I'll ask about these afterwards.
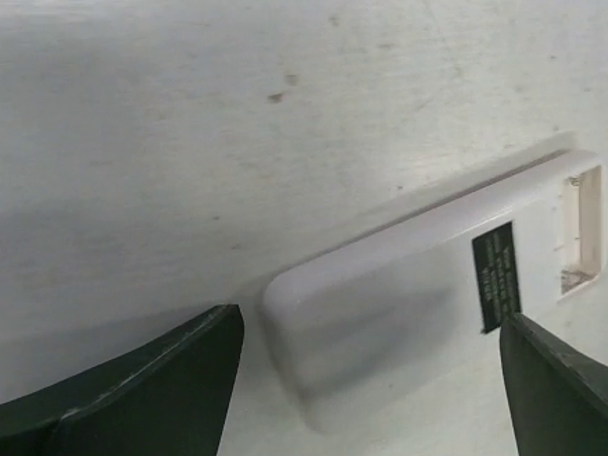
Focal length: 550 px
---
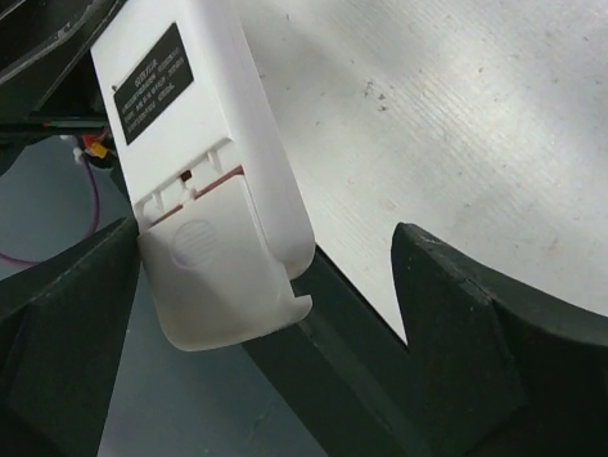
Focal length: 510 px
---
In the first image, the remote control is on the right.
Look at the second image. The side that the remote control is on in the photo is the left.
